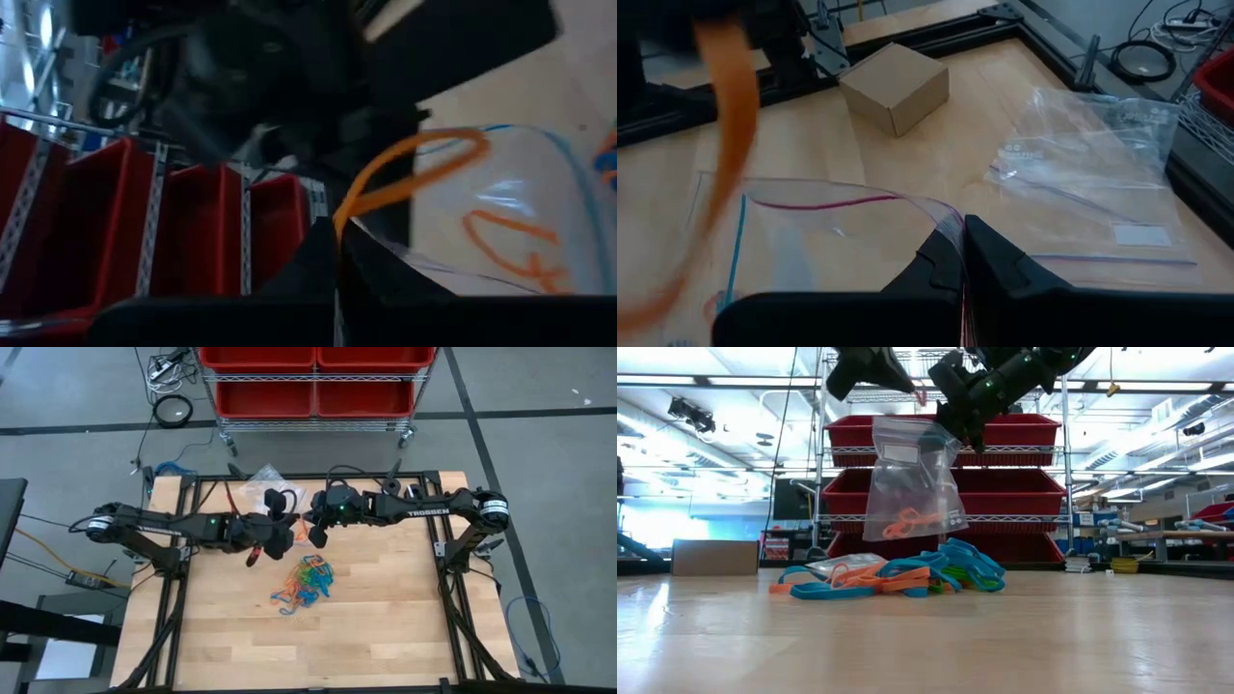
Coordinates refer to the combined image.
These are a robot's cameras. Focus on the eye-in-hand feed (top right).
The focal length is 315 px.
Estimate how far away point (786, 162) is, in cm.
40.1
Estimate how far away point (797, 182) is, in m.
0.38
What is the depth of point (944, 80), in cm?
41.3
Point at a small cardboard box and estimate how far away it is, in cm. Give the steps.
Pixel: (895, 87)
Opposite edges: (859, 114), (930, 58)
Apparent span = sqrt((930 - 859)^2 + (114 - 58)^2) = 90 px
Real span: about 12.1 cm
Distance = focal length * real span / apparent span = 315 * 12.1 / 90 = 42.4 cm
